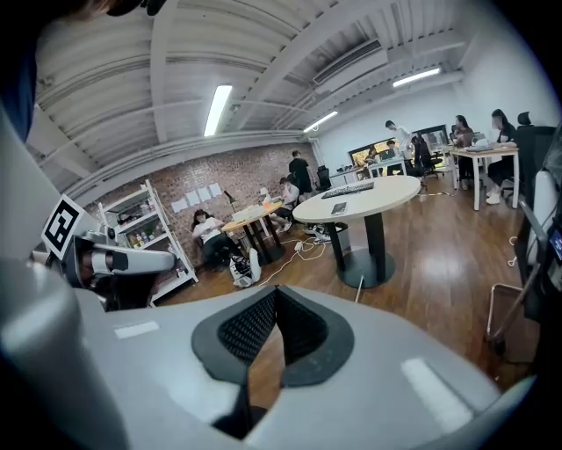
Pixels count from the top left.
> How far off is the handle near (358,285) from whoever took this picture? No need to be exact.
About 92 centimeters
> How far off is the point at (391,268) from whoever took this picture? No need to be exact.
About 88 centimeters
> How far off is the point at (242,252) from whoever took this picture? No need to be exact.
About 256 centimeters
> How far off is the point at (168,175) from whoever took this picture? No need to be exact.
About 216 centimeters
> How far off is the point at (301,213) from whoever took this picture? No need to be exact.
About 91 centimeters
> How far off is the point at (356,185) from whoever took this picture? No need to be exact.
About 103 centimeters
